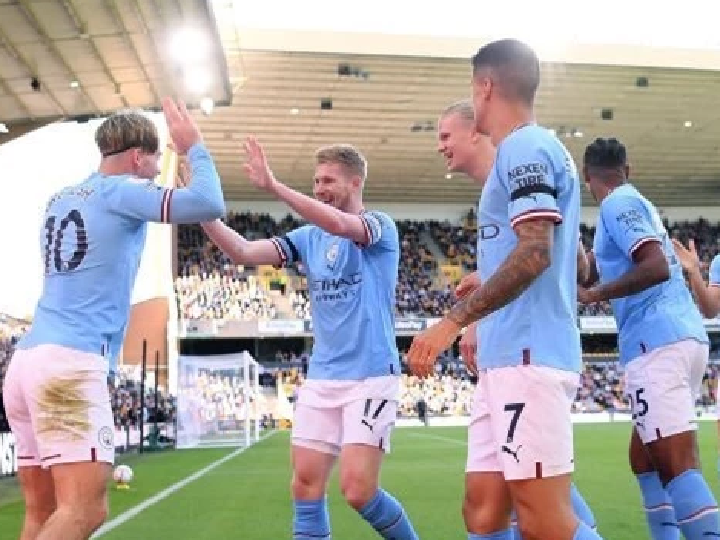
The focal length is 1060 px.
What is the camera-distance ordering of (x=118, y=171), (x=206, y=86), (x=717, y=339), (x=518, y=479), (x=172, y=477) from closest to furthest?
1. (x=518, y=479)
2. (x=118, y=171)
3. (x=172, y=477)
4. (x=206, y=86)
5. (x=717, y=339)

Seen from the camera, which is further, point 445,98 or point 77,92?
point 445,98

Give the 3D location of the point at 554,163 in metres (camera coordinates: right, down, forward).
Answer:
(0.60, -0.33, 3.26)

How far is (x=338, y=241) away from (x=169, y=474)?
492 inches

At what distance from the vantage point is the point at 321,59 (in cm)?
3403

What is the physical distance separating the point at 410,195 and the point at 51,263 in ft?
158

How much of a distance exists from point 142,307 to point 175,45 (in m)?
15.1

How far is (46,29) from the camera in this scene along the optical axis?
25026 mm

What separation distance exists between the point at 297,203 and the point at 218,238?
2.27ft

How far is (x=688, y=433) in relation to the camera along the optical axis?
14.6 feet

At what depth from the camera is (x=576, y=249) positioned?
361 centimetres

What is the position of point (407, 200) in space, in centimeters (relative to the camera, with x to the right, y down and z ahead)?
(240, -344, 5293)

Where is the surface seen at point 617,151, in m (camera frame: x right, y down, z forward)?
(1.16, -0.54, 4.70)

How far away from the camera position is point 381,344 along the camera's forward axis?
500cm

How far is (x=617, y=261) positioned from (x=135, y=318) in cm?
3500

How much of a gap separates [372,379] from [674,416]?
4.55 feet

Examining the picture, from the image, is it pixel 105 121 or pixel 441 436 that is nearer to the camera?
pixel 105 121

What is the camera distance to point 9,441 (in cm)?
1715

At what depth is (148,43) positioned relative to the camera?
25.6 meters

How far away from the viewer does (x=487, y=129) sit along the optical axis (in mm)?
3555

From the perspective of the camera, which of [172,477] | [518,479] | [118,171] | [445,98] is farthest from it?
[445,98]

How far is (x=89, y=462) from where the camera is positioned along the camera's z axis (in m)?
4.03
